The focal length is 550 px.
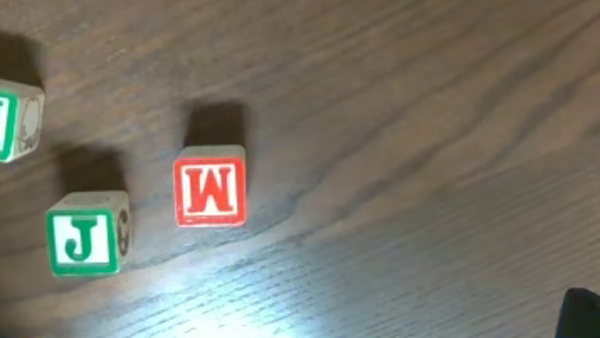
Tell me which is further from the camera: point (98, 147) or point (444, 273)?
point (444, 273)

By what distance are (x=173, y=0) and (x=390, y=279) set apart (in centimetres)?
17.3

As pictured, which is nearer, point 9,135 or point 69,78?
point 9,135

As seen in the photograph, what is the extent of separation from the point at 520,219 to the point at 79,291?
0.224 m

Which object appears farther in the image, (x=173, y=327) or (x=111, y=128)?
(x=173, y=327)

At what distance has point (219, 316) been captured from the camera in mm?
279

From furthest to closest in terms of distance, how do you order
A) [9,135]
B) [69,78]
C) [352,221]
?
1. [352,221]
2. [69,78]
3. [9,135]

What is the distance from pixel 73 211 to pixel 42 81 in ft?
0.215

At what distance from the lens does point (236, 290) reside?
277mm

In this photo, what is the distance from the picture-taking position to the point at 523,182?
278mm

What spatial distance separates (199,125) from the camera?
258 mm

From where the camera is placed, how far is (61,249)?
0.233 meters

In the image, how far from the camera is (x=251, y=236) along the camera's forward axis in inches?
10.69

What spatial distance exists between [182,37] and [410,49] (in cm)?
10.8

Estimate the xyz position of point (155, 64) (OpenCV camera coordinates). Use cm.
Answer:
(-6.8, -4.9, 25.0)

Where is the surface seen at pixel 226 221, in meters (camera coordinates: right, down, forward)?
(-0.033, 0.023, 0.237)

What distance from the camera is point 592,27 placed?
0.873 ft

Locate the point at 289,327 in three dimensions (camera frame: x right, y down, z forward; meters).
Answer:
(-0.006, 0.081, 0.283)

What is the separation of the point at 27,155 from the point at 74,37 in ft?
0.201

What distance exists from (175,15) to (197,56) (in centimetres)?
2.1

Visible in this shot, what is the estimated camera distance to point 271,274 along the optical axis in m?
0.277

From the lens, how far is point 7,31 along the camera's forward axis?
9.49 inches

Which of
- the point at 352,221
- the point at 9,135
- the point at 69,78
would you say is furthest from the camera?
the point at 352,221
